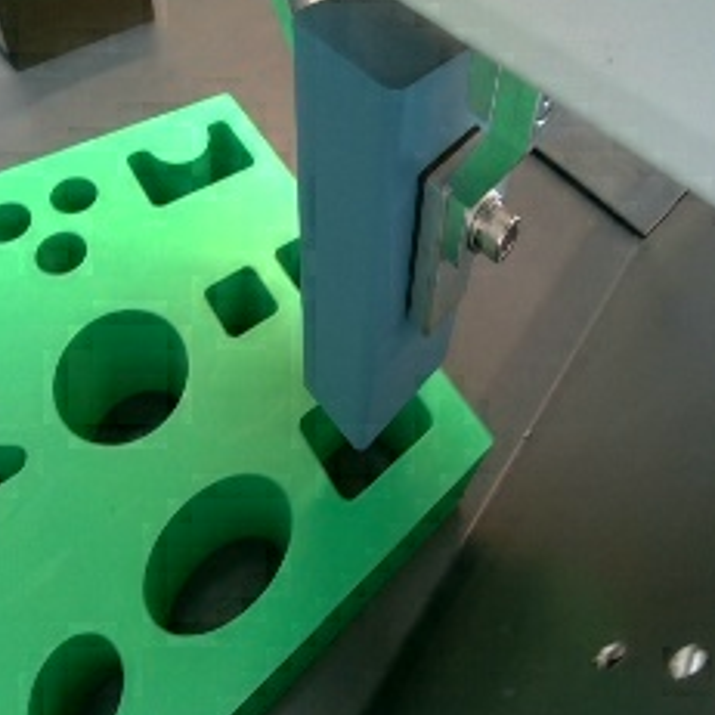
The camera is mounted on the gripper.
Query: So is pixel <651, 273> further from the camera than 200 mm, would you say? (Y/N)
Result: Y.
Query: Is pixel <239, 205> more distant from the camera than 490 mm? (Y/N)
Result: N.
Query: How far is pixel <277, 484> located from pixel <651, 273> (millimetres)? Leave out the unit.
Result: 255
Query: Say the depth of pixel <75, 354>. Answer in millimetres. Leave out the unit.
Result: 209
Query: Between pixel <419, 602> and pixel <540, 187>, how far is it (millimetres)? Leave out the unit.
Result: 280
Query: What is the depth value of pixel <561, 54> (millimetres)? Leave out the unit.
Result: 63
